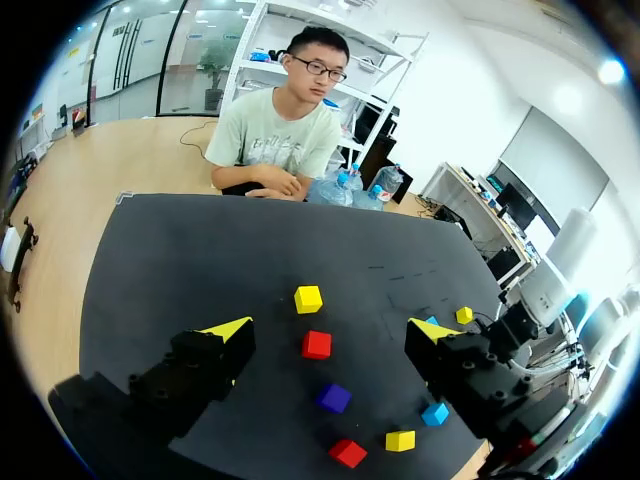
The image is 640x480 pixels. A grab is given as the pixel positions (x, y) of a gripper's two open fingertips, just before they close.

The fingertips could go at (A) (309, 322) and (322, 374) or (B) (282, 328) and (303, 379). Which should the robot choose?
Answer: A

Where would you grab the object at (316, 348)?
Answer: [[294, 344], [331, 350]]

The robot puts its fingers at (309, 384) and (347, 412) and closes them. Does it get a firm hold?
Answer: Yes

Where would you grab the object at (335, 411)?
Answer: [[311, 388], [345, 408]]

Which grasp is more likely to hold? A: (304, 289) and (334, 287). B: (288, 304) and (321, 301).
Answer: B

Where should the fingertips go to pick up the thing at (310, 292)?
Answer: [[286, 305], [322, 299]]

